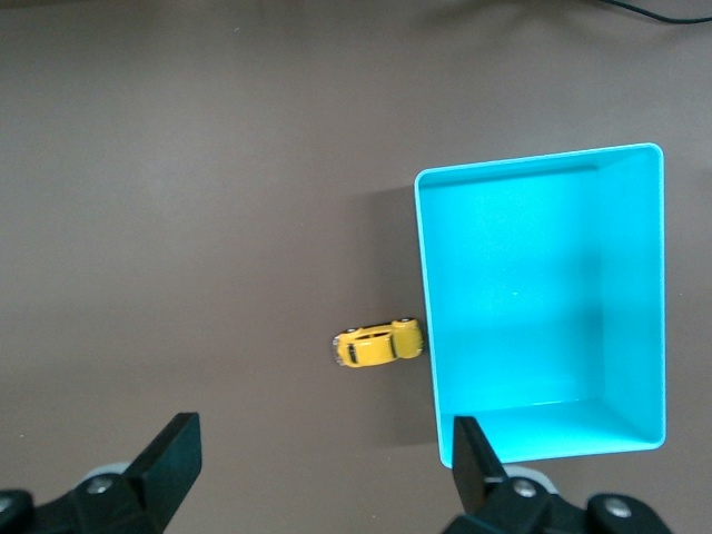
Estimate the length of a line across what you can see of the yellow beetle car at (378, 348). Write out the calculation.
True size ≈ 4.6 cm
Endpoints: (374, 326), (381, 363)
Size in pixels = √((381 - 374)² + (363 - 326)²) = 38 px
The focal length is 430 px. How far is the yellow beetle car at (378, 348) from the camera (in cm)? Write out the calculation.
Distance = focal length · true size / size in pixels = 430 · 4.6 / 38 = 52.1 cm
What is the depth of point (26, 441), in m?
0.583
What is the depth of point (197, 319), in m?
0.552
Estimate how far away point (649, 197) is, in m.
0.433
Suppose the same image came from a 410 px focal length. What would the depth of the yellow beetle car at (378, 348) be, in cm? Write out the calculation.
Distance = focal length · true size / size in pixels = 410 · 4.6 / 38 = 49.6 cm
